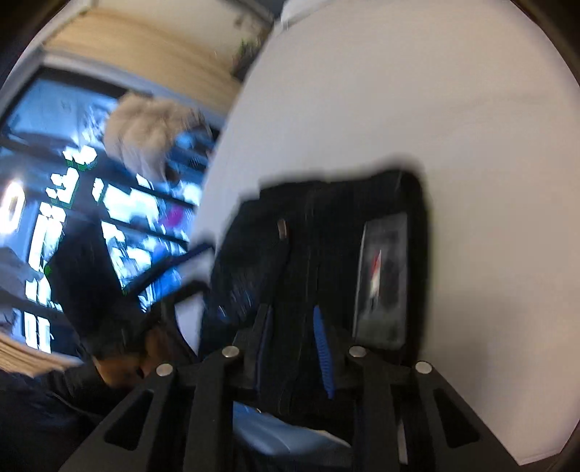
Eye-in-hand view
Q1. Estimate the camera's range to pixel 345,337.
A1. 91 millimeters

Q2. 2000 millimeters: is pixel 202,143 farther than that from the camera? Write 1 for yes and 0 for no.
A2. 0

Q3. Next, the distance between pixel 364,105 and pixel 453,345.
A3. 287 millimeters

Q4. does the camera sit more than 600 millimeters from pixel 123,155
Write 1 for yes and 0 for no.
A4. 1

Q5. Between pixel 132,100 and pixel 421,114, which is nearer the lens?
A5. Pixel 421,114

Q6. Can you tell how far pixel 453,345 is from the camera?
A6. 109 millimeters

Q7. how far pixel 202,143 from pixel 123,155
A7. 571 millimeters

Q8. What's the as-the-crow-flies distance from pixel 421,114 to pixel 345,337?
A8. 232 millimeters

